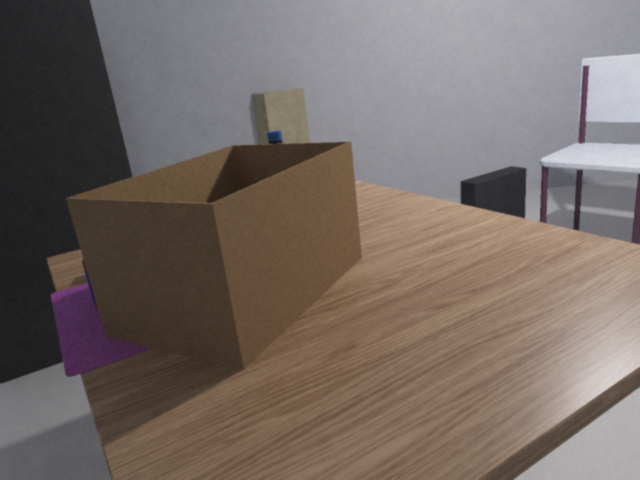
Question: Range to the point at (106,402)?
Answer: approx. 61cm

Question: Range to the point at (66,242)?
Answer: approx. 185cm

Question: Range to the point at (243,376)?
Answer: approx. 63cm

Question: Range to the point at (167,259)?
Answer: approx. 64cm

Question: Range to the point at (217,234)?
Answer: approx. 58cm

